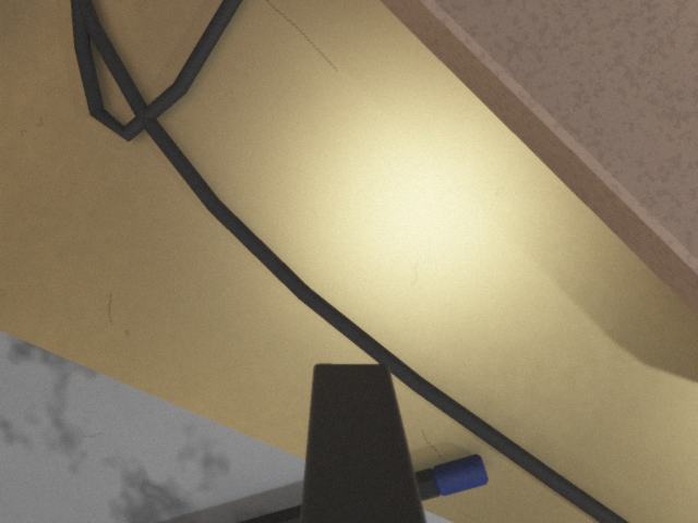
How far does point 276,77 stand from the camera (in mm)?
177

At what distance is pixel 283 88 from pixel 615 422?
126mm

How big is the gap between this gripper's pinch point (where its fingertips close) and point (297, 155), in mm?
111

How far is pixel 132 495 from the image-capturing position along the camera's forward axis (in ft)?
0.620

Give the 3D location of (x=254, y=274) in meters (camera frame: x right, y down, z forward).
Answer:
(-0.026, 0.004, 0.180)

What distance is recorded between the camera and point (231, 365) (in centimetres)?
18.2

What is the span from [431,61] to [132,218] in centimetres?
9.4

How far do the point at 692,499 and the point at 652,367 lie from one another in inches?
1.42

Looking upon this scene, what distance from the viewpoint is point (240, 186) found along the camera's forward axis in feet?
0.589

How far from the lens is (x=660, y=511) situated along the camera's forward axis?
0.554ft

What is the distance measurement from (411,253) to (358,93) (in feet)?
0.150

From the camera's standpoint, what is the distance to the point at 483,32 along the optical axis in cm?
16.6

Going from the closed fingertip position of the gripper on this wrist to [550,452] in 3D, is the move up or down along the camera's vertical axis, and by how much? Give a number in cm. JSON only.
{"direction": "down", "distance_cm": 2.9}

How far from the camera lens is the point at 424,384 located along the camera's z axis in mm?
172

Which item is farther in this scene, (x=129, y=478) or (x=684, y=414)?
(x=129, y=478)

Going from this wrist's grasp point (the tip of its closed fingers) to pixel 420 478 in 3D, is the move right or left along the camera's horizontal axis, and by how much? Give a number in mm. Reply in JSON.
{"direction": "right", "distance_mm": 46}

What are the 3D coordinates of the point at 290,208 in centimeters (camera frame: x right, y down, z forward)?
(-1.6, -1.5, 17.8)

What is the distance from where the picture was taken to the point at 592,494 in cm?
17.1

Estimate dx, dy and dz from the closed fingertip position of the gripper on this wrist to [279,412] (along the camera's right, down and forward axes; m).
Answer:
(0.008, 0.020, 0.101)

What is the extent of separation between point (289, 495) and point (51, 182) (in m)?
0.113

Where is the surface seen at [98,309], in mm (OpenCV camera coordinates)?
(-73, 14, 187)

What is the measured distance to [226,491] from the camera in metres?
0.185

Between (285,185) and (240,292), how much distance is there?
0.107ft
